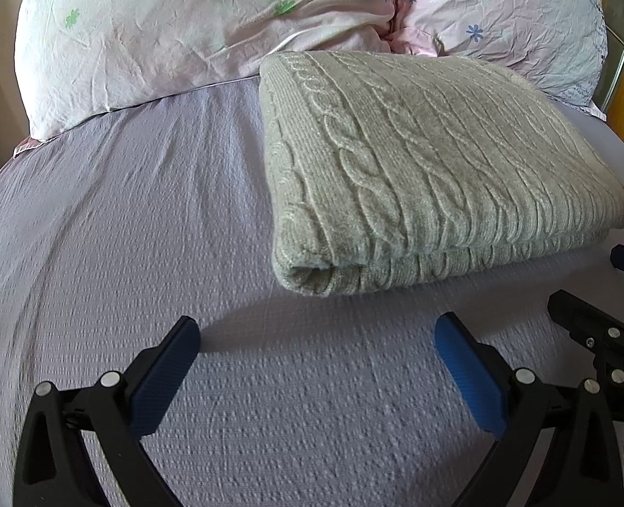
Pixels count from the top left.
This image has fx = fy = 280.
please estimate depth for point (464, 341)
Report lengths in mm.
The camera is 84 mm from point (464, 341).
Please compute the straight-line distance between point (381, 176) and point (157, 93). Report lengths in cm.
Around 30.0 cm, point to point.
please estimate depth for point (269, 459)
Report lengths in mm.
Depth: 85 mm.
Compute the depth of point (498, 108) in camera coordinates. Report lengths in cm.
I'd say 13.6 cm.
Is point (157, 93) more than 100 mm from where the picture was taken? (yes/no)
yes
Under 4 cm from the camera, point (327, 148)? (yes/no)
no
